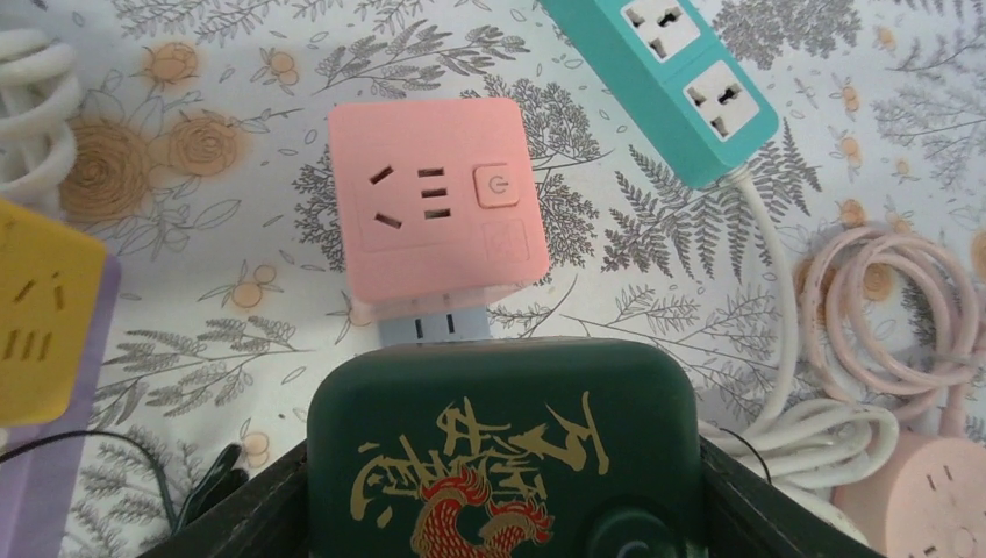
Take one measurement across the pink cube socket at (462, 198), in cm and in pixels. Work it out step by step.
Actual span ≈ 5.9 cm
Opposite edges: (339, 215), (535, 189)
Span in pixels = √((535 − 339)² + (215 − 189)²) = 198 px
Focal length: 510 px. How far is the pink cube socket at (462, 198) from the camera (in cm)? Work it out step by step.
Depth = focal length × actual span / span in pixels = 510 × 5.9 / 198 = 15.2 cm
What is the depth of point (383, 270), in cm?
14.0
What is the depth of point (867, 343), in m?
0.267
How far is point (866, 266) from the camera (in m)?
0.278
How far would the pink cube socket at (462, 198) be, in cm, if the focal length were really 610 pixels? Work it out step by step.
Depth = focal length × actual span / span in pixels = 610 × 5.9 / 198 = 18.2 cm
